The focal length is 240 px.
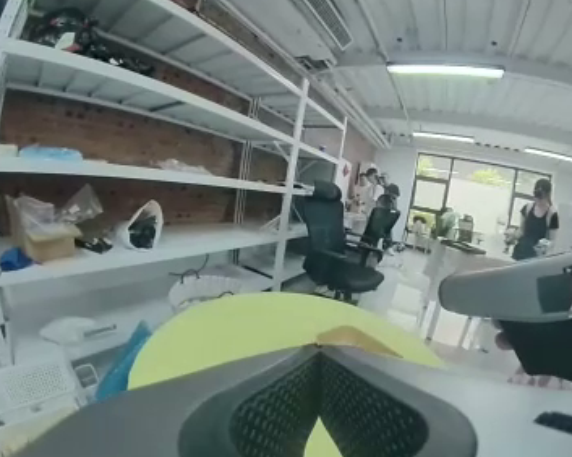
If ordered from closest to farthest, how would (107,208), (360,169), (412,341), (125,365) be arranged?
(412,341)
(125,365)
(107,208)
(360,169)

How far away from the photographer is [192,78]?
5.940 ft

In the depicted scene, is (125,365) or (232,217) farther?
(232,217)

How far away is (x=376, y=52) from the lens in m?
2.516

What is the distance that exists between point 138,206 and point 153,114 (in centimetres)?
68.2

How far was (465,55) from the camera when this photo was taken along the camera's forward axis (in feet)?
6.362

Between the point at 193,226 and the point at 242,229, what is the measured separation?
42.7 centimetres

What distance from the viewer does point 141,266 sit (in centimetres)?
182.0

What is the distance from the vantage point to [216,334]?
484 mm

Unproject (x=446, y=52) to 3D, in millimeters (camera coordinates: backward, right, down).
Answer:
(-2056, 1748, -2015)

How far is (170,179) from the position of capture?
1231mm

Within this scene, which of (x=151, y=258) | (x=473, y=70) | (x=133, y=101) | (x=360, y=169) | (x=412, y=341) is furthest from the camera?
(x=360, y=169)

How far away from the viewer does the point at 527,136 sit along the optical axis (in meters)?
2.952

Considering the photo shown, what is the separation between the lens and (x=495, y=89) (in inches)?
94.92

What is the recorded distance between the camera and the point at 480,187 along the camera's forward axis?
488.5cm

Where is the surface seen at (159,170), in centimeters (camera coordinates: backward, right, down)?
(-116.5, -63.8, -28.8)

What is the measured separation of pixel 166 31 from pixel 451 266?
2487mm

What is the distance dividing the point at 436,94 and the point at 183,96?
382.3cm

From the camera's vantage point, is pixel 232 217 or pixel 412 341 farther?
pixel 232 217

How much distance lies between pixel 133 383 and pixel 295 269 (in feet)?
7.891

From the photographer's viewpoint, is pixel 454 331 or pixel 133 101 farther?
pixel 454 331

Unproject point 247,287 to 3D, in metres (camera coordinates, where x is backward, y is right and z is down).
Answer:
(-2.060, -0.337, 0.504)

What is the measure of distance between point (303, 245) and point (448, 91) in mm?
3200
